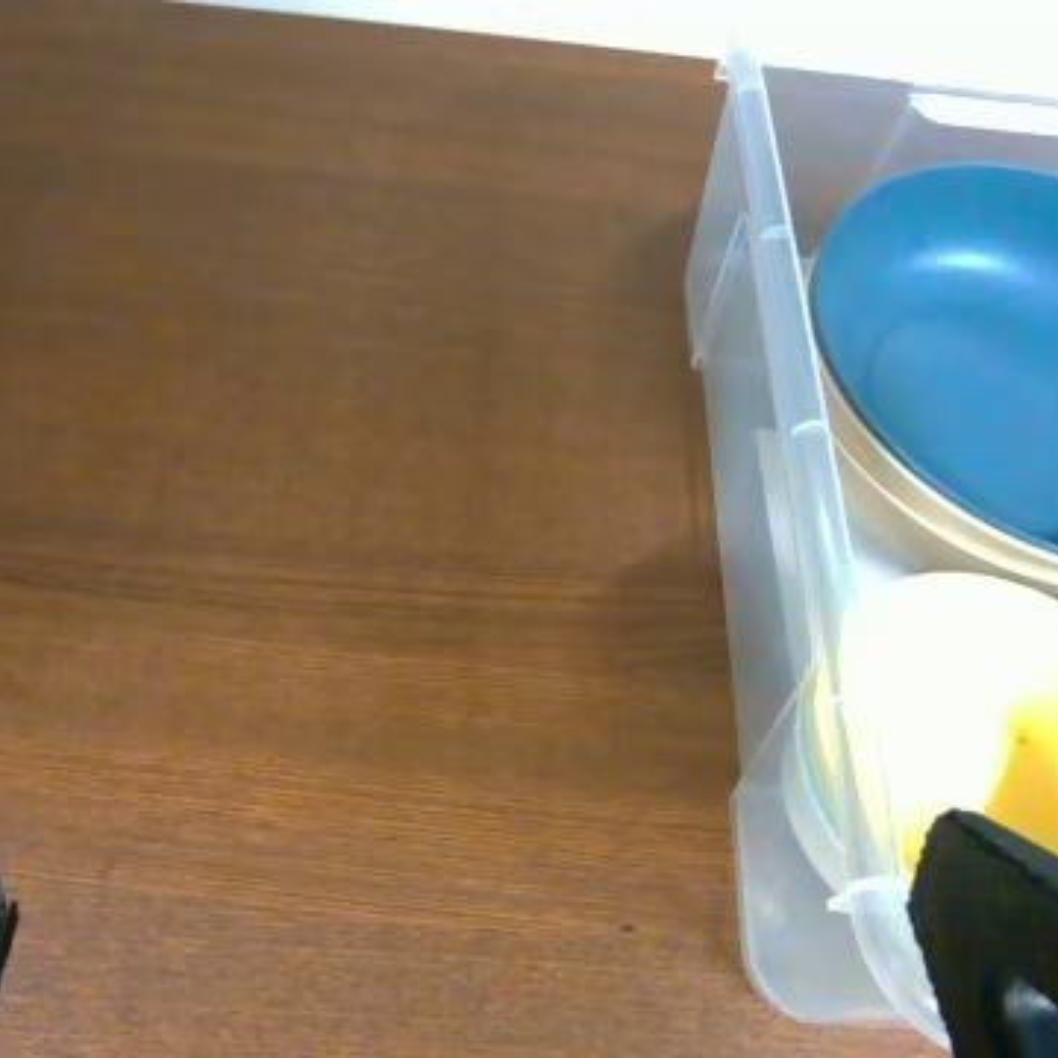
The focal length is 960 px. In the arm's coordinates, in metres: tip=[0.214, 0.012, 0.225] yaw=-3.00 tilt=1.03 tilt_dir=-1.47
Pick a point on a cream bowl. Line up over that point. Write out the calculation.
Cream bowl: pixel (938, 536)
Where the gripper would land: (410, 1054)
Error right in the image ≈ 0.183 m
Error up in the image ≈ 0.163 m
Image right, in the arm's axes = (cos(yaw), sin(yaw)) = (cos(-3.00), sin(-3.00)) = (-0.990, -0.141)
Image up, in the arm's axes = (-sin(yaw), cos(yaw)) = (0.141, -0.990)
Move = error right * image right + error up * image up = 0.183 * (-0.990, -0.141) + 0.163 * (0.141, -0.990) = (-0.158, -0.187) m
New position = tip + move = (0.214, 0.012) + (-0.158, -0.187) = (0.056, -0.175) m
Length of the move = sqrt((-0.158)^2 + (-0.187)^2) = 0.245 m
Lined up before moving (within 0.02 m)? 0.245 >= 0.02, so no
